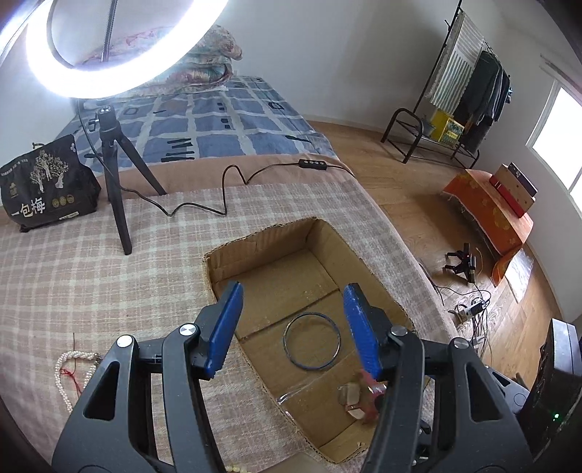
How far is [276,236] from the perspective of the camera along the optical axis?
0.28 m

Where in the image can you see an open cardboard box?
(367,265)

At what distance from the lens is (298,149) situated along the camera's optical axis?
58.2 cm

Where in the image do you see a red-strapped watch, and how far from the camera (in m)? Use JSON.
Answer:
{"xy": [360, 396], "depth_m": 0.195}

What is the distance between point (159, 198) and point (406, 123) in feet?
6.29

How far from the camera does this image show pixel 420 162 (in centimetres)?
171.3

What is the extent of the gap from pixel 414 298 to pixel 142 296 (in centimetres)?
40.2

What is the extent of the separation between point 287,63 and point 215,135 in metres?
1.09

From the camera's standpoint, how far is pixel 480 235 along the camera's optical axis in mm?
1166

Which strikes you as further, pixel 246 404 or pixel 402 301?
pixel 402 301

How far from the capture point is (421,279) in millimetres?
336

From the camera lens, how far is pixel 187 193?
1.185 ft

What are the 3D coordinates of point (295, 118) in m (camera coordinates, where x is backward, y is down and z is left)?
(-0.764, -0.412, -0.015)

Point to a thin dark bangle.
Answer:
[311,341]

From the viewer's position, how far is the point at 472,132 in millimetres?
1546

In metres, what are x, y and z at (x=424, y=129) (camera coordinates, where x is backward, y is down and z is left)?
(-1.511, -0.841, -1.114)

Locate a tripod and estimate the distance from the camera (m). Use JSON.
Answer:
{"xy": [116, 171], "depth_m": 0.221}

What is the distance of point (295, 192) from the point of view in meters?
0.43

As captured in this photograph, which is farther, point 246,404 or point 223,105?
point 223,105

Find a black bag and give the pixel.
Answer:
[47, 185]

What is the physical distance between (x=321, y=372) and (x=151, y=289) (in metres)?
0.23

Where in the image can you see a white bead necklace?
(68,378)

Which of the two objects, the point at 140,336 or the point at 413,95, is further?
the point at 413,95
